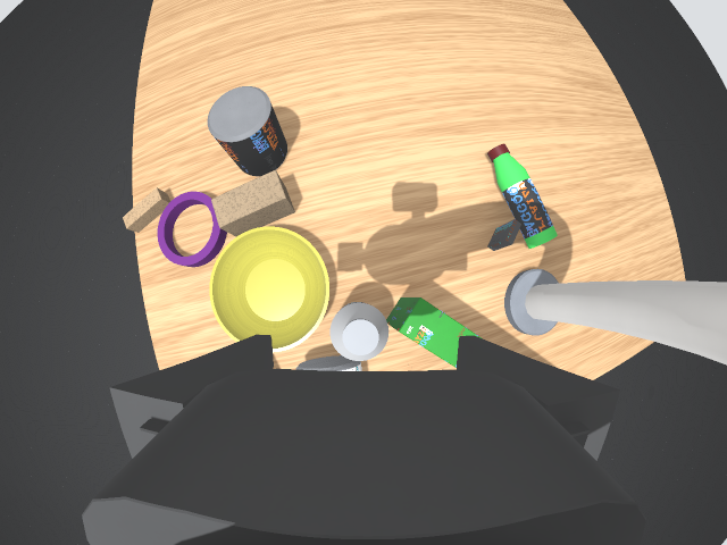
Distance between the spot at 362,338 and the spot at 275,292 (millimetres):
170 mm
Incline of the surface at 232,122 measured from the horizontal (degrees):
0°
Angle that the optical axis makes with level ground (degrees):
85°
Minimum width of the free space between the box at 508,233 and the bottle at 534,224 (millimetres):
19 mm
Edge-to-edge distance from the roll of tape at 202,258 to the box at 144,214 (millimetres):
10 mm
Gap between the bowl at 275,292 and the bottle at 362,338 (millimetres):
12 mm
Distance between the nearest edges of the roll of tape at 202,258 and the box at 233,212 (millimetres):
7 mm
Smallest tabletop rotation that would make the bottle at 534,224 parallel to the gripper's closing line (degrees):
65°
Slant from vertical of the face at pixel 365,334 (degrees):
90°
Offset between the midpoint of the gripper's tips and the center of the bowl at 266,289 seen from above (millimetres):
108 mm
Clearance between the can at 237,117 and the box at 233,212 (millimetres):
27 mm
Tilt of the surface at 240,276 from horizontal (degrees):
45°
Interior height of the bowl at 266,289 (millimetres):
39 mm
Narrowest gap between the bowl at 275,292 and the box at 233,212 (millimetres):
10 mm
